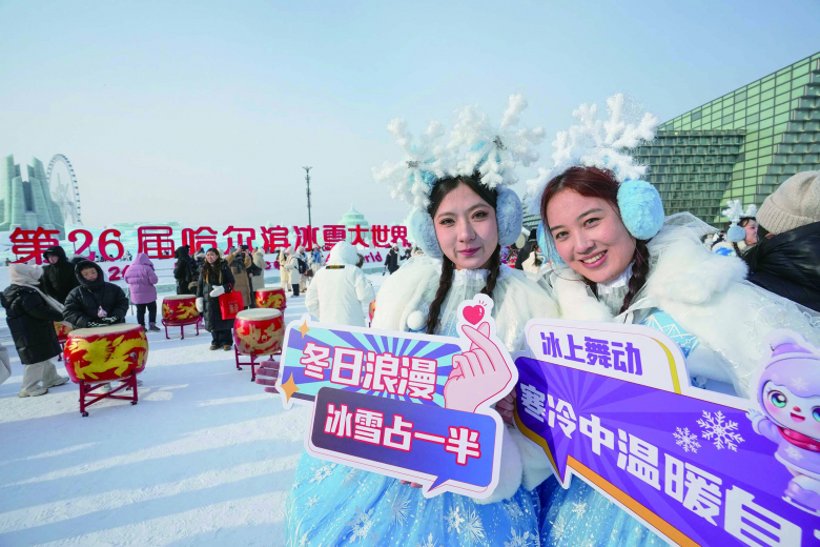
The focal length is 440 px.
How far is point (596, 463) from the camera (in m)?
1.146
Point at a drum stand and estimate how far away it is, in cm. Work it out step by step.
Pixel: (100, 396)
Edges: (80, 399), (136, 385)
Apparent size = sqrt((136 - 80)**2 + (399 - 385)**2) = 58 px
True size ~ 45.4 cm
Distance from the camera = focal length * true size / apparent size = 440 * 45.4 / 58 = 344.4 cm
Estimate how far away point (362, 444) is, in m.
1.281
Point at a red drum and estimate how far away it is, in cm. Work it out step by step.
Pixel: (105, 352)
Edges: (65, 360), (147, 345)
Apparent size = sqrt((147 - 65)**2 + (360 - 345)**2) = 83 px
True size ~ 61.4 cm
Distance from the camera = focal length * true size / apparent size = 440 * 61.4 / 83 = 325.5 cm
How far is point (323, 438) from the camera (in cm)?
132.2
